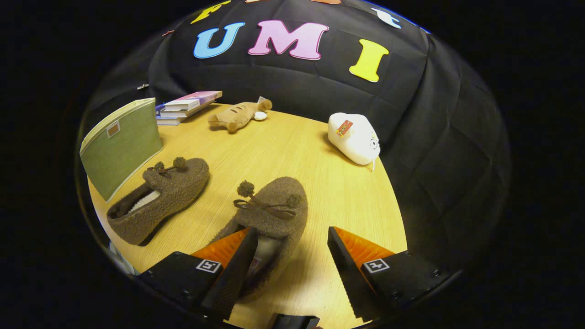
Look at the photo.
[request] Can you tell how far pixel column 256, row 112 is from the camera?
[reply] Pixel column 256, row 112 sits about 510 mm away.
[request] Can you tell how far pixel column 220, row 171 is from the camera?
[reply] Pixel column 220, row 171 sits about 288 mm away.
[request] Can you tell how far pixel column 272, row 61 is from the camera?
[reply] Pixel column 272, row 61 sits about 531 mm away.
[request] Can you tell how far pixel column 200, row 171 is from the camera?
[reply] Pixel column 200, row 171 sits about 227 mm away.
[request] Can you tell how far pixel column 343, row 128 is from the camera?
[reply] Pixel column 343, row 128 sits about 363 mm away.
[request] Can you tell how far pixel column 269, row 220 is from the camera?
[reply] Pixel column 269, row 220 sits about 151 mm away.
